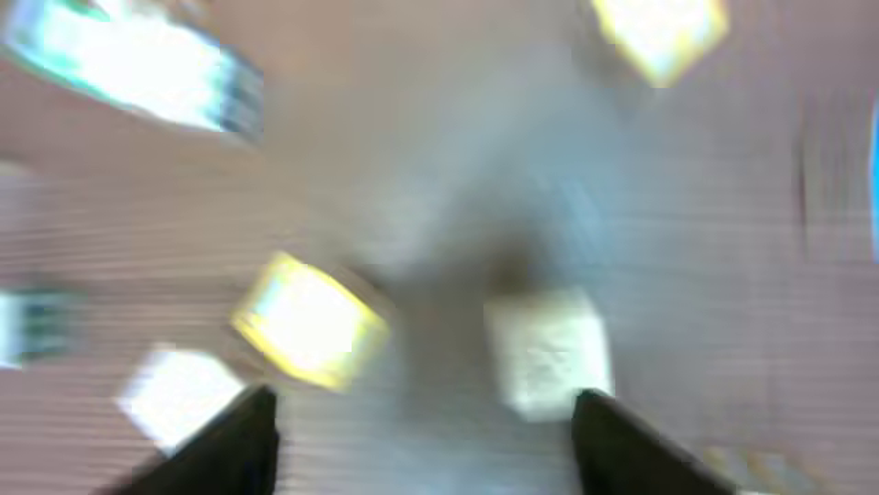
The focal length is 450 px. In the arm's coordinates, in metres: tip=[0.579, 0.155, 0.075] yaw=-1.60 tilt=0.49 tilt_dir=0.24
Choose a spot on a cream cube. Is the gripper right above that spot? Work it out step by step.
Cream cube: at (547, 349)
Spot straight below the gripper: (464, 347)
Offset right in the picture ≈ 0.028 m
Offset up in the picture ≈ 0.005 m
Picture right, in the arm's axes = (cos(yaw), sin(yaw)) = (cos(-1.60), sin(-1.60)) = (-0.029, -1.000)
Picture up, in the arm's axes = (-sin(yaw), cos(yaw)) = (1.000, -0.029)
Move = offset right × picture right + offset up × picture up = 0.028 × (-0.029, -1.000) + 0.005 × (1.000, -0.029) = (0.004, -0.028) m
New position = tip + move = (0.579, 0.155) + (0.004, -0.028) = (0.583, 0.127) m
Length of the move = √(0.004² + (-0.028)²) = 0.028 m
Lined up (within 0.02 m)? 0.028 ≥ 0.02, so no
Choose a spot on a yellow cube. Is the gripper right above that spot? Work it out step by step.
Yellow cube: at (309, 319)
Spot straight below the gripper: (464, 347)
Offset right in the picture ≈ -0.047 m
Offset up in the picture ≈ 0.013 m
Picture right, in the arm's axes = (cos(yaw), sin(yaw)) = (cos(-1.60), sin(-1.60)) = (-0.029, -1.000)
Picture up, in the arm's axes = (-sin(yaw), cos(yaw)) = (1.000, -0.029)
Move = offset right × picture right + offset up × picture up = -0.047 × (-0.029, -1.000) + 0.013 × (1.000, -0.029) = (0.014, 0.047) m
New position = tip + move = (0.579, 0.155) + (0.014, 0.047) = (0.593, 0.202) m
Length of the move = √(0.014² + 0.047²) = 0.049 m
Lined up (within 0.02 m)? 0.049 ≥ 0.02, so no
